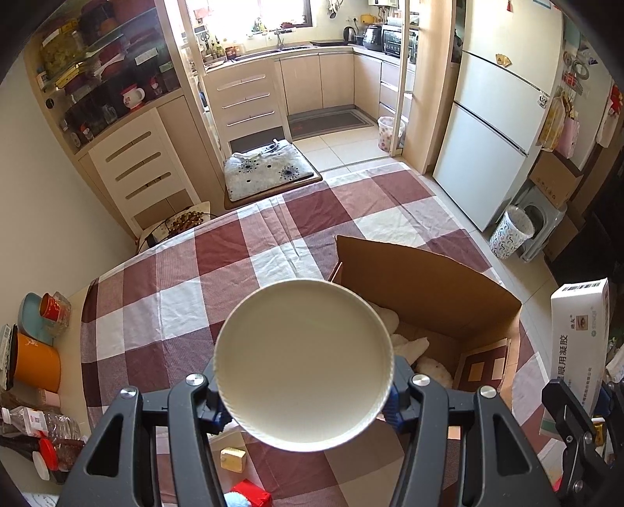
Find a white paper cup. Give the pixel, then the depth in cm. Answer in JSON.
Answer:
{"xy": [303, 365], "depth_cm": 6.8}

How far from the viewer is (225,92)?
0.860m

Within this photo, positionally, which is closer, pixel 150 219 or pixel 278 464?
pixel 278 464

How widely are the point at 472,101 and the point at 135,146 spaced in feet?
5.485

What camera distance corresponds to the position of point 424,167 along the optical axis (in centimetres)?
149.8

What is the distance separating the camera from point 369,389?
6.2 centimetres

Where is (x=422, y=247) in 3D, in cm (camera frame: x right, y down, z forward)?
(21.6, -4.2, 41.3)

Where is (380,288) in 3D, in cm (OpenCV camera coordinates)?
(9.4, 2.5, 29.7)

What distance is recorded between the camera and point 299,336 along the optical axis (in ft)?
0.230

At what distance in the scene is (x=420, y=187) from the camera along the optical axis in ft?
1.613

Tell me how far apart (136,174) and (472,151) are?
1.742 metres

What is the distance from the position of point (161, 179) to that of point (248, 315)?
1.045 meters

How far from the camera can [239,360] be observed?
6.9 centimetres

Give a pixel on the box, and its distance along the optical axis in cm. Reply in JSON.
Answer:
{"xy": [425, 289], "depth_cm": 26.5}

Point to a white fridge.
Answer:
(503, 113)

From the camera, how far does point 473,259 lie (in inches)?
15.40

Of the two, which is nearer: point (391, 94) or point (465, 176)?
point (465, 176)

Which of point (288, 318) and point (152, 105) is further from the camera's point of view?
point (152, 105)

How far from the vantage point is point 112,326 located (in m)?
0.378

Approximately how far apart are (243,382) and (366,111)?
262.0cm
